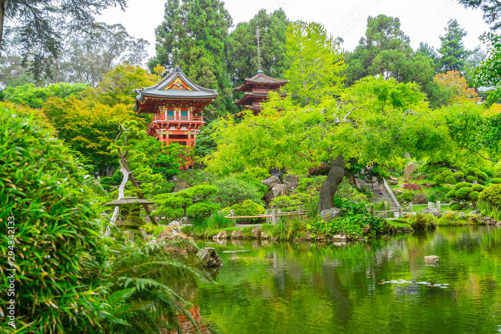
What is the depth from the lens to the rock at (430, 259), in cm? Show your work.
Edges: (423, 258), (439, 259)
True size across the line of sight ≈ 30.1 cm
Size in the image = sqrt((439 - 423)^2 + (259 - 258)^2) = 16 px
Focal length ≈ 360 px
Distance = focal length * true size / size in the image = 360 * 30.1 / 16 = 677.2 cm
